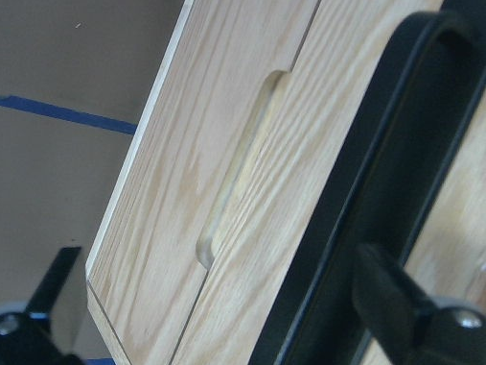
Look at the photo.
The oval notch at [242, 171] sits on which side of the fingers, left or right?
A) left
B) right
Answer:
B
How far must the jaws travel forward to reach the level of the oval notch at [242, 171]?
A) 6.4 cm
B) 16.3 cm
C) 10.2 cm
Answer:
C
